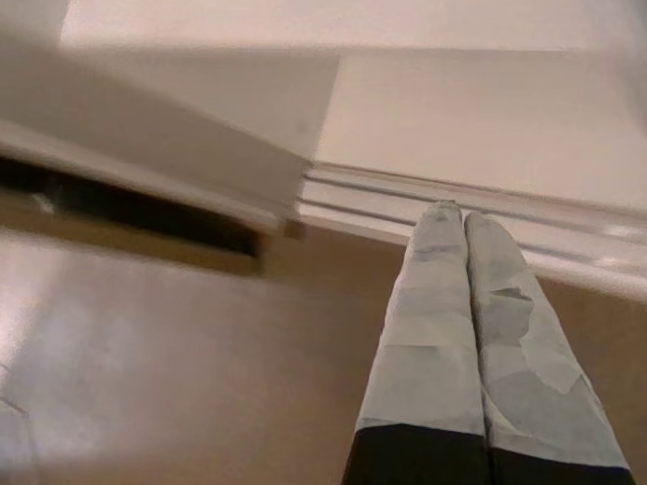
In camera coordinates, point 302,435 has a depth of 1090 mm.
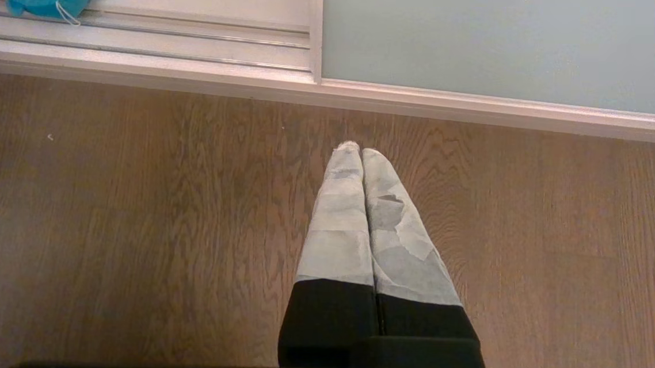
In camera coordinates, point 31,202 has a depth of 630 mm.
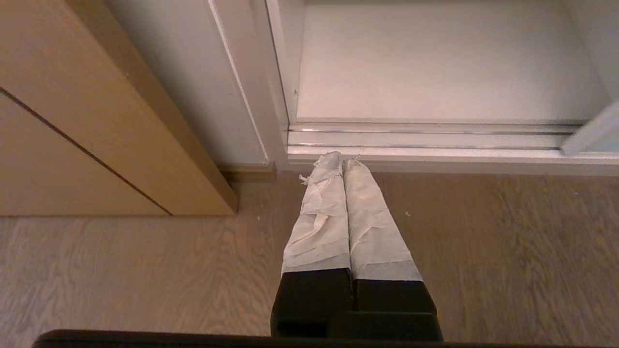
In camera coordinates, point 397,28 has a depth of 911 mm.
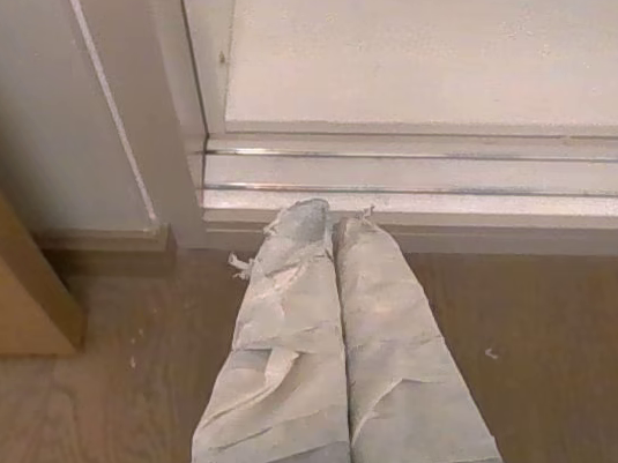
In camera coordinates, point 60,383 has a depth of 732 mm.
